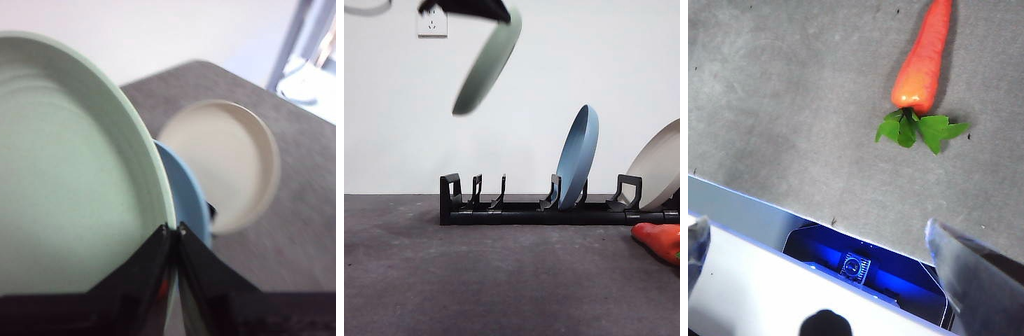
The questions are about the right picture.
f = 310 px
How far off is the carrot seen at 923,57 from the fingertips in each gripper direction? The carrot seen at 923,57 is 0.100 m right, 0.061 m up and 0.211 m forward.
